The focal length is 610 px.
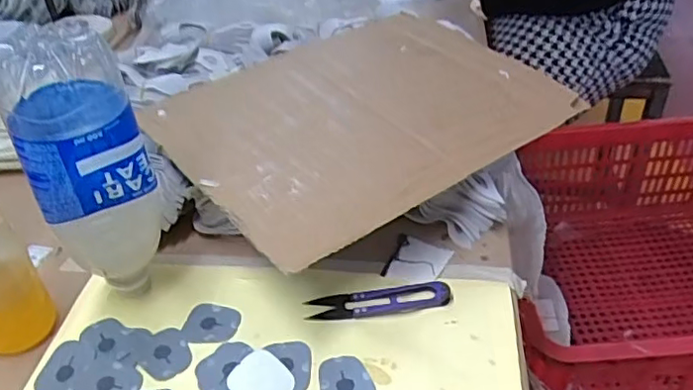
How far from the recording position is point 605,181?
39.65 inches

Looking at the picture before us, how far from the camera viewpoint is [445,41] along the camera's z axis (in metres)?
0.595

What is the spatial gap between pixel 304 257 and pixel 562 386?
430 millimetres

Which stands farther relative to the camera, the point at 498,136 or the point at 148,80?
the point at 148,80

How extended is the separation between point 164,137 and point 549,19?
77.9cm

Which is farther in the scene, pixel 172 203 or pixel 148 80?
pixel 148 80

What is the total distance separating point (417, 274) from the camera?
45.0 cm

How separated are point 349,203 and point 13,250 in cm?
22.2

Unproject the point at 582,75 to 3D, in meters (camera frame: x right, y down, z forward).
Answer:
(0.400, -0.202, 1.027)

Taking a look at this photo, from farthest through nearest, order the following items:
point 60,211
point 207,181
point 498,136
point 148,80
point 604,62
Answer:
point 604,62 → point 148,80 → point 498,136 → point 207,181 → point 60,211

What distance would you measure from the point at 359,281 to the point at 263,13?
1.381ft

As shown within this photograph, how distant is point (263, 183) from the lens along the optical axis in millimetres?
440

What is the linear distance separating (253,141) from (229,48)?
0.815 ft

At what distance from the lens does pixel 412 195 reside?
0.431 meters

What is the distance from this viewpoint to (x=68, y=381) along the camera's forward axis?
15.40 inches

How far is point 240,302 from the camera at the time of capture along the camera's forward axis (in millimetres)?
439

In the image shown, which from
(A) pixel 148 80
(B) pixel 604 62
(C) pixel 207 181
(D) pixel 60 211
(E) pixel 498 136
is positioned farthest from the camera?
(B) pixel 604 62

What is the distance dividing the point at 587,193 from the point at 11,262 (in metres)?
0.889

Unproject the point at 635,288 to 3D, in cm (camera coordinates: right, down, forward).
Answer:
(44.4, 14.4, 93.4)

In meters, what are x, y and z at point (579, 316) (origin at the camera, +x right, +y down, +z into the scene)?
(0.341, 0.177, 0.888)

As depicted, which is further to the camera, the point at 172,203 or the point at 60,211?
the point at 172,203

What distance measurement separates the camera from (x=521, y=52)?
3.342 feet

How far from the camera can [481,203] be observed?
47.2 centimetres
